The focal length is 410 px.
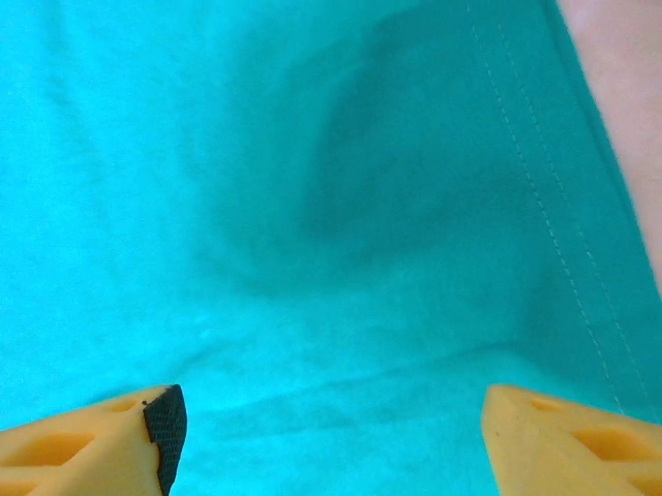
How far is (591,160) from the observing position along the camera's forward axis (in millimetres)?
106

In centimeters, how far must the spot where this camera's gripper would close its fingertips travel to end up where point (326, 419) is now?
4.6

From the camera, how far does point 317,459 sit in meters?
0.136

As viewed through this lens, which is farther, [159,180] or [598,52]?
[159,180]

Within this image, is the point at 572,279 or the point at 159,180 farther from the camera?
the point at 159,180

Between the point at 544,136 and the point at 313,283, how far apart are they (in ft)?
0.265

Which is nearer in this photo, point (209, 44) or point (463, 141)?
point (463, 141)

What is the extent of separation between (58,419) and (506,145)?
123 millimetres

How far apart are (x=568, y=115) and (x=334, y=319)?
0.090m

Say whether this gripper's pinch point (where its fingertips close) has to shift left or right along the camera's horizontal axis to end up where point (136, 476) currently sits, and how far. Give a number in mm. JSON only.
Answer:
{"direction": "left", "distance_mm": 36}

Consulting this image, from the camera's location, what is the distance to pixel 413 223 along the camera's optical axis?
0.124 metres

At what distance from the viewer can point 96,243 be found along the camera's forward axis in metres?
0.172

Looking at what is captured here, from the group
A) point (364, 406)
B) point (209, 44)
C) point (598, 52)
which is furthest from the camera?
point (209, 44)

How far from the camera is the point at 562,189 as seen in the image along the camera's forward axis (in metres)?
0.109

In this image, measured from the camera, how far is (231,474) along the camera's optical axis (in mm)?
149

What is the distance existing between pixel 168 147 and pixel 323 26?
74mm

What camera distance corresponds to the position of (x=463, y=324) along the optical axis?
119 millimetres

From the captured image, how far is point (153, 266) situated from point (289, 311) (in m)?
0.062

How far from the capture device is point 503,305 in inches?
4.52

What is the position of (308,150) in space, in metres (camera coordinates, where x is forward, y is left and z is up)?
(0.136, 0.007, 0.034)

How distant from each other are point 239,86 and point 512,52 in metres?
0.090

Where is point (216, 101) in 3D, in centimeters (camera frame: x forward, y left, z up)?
(14.9, 4.2, 5.6)

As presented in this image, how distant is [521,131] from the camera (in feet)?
0.369

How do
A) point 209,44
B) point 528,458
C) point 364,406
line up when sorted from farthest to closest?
point 209,44 > point 364,406 > point 528,458

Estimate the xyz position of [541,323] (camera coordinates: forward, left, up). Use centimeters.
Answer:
(11.1, -5.8, -2.0)

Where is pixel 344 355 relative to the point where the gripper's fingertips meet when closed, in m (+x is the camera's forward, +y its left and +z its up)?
(0.039, -0.004, 0.002)

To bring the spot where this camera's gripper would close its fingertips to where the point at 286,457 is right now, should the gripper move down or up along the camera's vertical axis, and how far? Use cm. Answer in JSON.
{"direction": "down", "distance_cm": 3.6}
